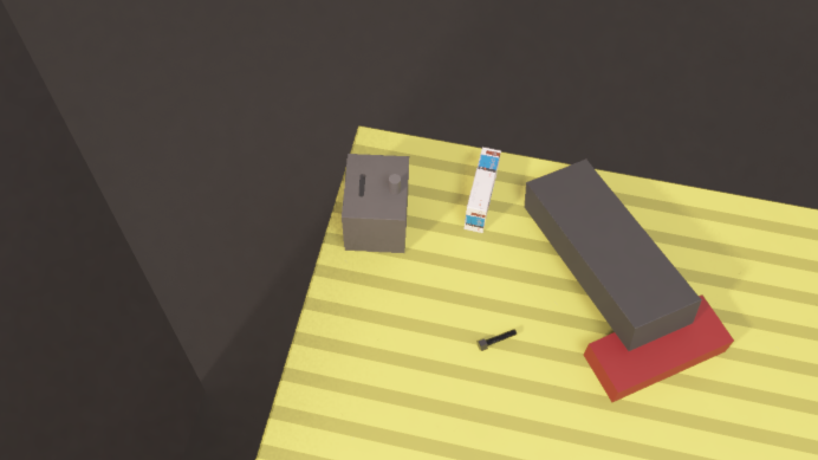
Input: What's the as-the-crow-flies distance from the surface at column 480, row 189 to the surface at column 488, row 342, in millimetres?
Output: 135 millimeters.
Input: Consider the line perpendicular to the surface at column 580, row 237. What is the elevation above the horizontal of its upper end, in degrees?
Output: 81 degrees.
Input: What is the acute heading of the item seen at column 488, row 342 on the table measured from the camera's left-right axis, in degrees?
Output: 23 degrees.
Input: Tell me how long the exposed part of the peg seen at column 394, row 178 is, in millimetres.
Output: 17 millimeters.
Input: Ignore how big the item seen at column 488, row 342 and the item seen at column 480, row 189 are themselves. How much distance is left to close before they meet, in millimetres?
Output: 99 millimeters.
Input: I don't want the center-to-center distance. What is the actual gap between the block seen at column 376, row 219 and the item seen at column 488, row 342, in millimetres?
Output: 105 millimeters.
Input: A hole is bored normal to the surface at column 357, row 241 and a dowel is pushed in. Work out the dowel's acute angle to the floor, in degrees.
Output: 0 degrees.
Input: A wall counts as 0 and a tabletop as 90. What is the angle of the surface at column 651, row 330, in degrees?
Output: 9 degrees.
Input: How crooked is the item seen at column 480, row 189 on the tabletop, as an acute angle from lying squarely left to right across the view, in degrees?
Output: 76 degrees.
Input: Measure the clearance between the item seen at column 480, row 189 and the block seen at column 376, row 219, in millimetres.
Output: 52 millimeters.
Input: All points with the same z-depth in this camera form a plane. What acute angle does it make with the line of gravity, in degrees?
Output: 59 degrees.
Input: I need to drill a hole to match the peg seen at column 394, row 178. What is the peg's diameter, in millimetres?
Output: 10 millimeters.
